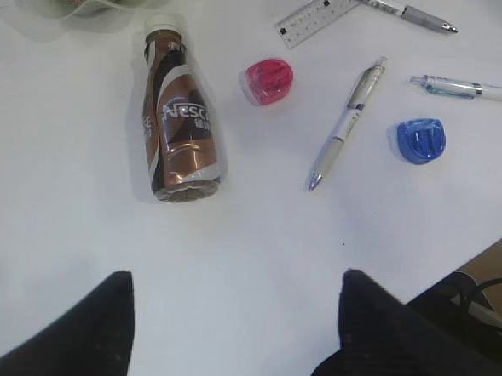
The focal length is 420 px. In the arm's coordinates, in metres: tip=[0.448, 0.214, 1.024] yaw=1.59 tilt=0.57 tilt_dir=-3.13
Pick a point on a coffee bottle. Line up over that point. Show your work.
Coffee bottle: pixel (182, 161)
Where the gripper would land: (232, 285)
Gap right in the image ~ -0.040 m
Gap up in the image ~ 0.096 m
Image right, in the arm's axes = (cos(yaw), sin(yaw)) = (cos(1.59), sin(1.59)) = (-0.019, 1.000)
Image up, in the arm's axes = (-sin(yaw), cos(yaw)) = (-1.000, -0.019)
Move = gap right * image right + gap up * image up = -0.040 * (-0.019, 1.000) + 0.096 * (-1.000, -0.019) = (-0.095, -0.042) m
Target = tip + move = (0.448, 0.214) + (-0.095, -0.042) = (0.353, 0.172) m
Distance to move = sqrt((-0.095)**2 + (-0.042)**2) = 0.104 m
Lined up before the move (within 0.02 m)? 0.104 >= 0.02, so no
